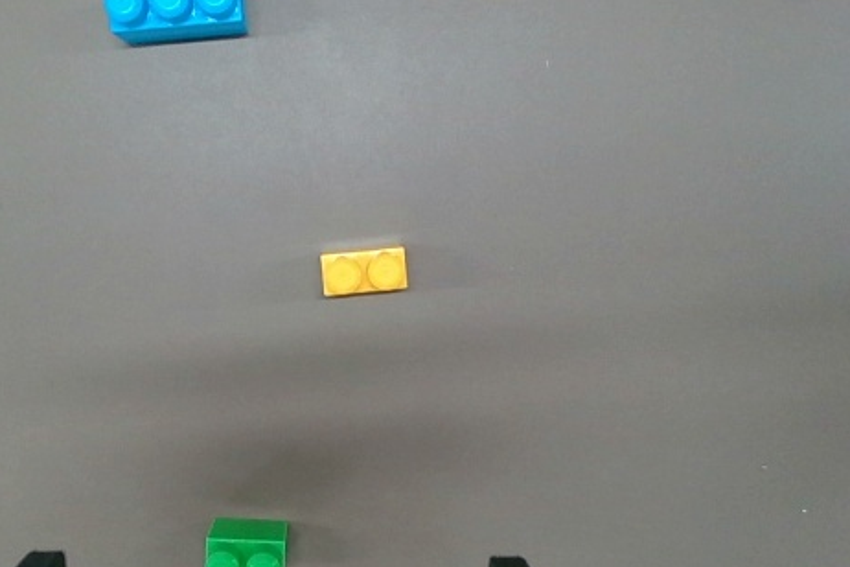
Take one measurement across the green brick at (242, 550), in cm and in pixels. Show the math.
Actual span ≈ 6.2 cm
Endpoints: (207, 549), (286, 553)
Span in the image = √((286 − 207)² + (553 − 549)²) = 79 px
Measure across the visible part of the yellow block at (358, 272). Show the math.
Actual span ≈ 6.3 cm
Endpoints: (322, 276), (406, 268)
Span in the image = √((406 − 322)² + (276 − 268)²) = 84 px
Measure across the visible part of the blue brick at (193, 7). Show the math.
Actual span ≈ 9.5 cm
Endpoints: (107, 16), (244, 2)
Span in the image = √((244 − 107)² + (16 − 2)²) = 138 px
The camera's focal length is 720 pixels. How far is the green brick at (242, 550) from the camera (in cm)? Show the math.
Depth = focal length × actual span / span in the image = 720 × 6.2 / 79 = 56.5 cm
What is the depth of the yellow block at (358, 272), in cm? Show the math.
Depth = focal length × actual span / span in the image = 720 × 6.3 / 84 = 54.0 cm
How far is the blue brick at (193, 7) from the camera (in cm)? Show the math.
Depth = focal length × actual span / span in the image = 720 × 9.5 / 138 = 49.6 cm
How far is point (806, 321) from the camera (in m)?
0.572
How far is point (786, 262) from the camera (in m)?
0.565
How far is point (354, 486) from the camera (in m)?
0.593
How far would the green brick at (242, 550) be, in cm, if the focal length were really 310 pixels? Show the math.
Depth = focal length × actual span / span in the image = 310 × 6.2 / 79 = 24.3 cm
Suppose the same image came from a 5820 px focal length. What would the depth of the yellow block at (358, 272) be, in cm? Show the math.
Depth = focal length × actual span / span in the image = 5820 × 6.3 / 84 = 436.5 cm
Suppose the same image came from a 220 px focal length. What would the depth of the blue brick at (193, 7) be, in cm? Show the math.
Depth = focal length × actual span / span in the image = 220 × 9.5 / 138 = 15.1 cm
